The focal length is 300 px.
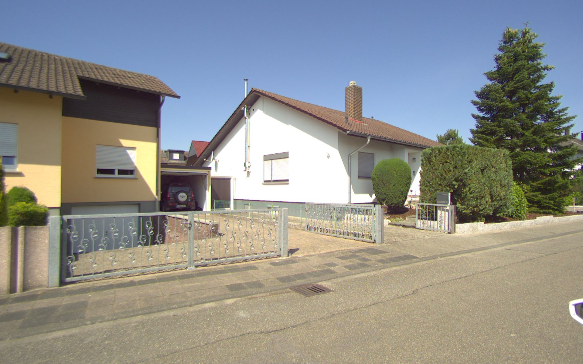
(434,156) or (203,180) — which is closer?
(434,156)

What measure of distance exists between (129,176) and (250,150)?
7.83 metres

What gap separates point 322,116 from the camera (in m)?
13.5

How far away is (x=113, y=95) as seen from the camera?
41.3ft

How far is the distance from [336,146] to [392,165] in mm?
2584

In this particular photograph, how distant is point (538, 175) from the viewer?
16.0m

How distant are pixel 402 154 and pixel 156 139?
40.5 ft

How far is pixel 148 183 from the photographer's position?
1348 cm

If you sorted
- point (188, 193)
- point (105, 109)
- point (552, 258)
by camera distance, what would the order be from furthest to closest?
point (188, 193)
point (105, 109)
point (552, 258)

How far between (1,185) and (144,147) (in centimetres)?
811

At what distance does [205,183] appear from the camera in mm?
16281

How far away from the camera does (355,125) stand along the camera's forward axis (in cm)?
1266

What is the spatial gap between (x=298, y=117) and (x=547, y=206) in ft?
46.3

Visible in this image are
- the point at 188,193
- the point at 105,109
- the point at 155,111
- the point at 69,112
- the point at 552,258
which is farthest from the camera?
the point at 188,193

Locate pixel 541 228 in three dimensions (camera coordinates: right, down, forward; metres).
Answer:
(8.88, 1.52, 10.72)

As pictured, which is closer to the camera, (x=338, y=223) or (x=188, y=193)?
(x=338, y=223)

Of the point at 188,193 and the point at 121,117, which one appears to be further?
the point at 188,193

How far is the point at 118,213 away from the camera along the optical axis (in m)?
13.1

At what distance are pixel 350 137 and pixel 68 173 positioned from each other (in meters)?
12.0

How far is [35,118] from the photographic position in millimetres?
8653

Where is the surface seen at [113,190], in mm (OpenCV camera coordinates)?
(-7613, 231, 12645)

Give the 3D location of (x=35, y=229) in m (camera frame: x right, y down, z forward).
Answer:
(-3.82, 0.64, 4.42)

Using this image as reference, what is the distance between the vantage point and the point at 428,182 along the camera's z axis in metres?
11.1
